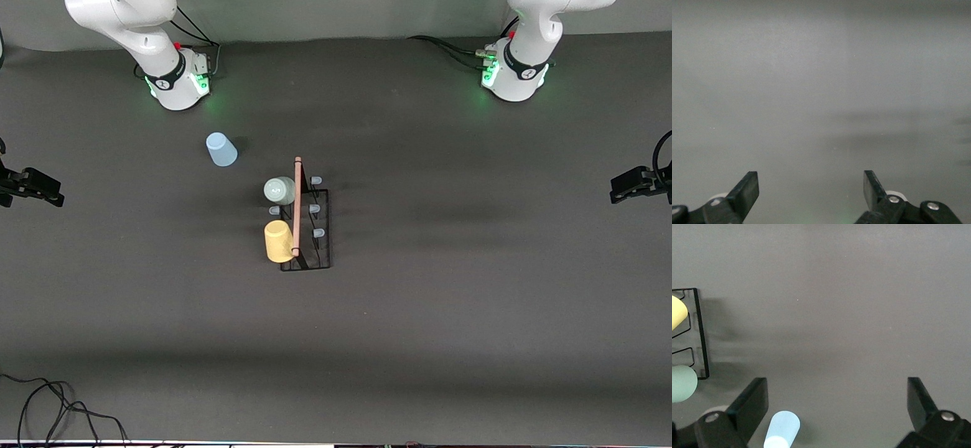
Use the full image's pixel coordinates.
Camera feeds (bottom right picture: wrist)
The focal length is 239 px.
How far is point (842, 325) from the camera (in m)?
0.577
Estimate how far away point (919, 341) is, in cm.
58.6
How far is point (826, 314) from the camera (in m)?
0.572
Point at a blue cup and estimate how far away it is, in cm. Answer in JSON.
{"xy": [782, 429], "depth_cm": 55.2}
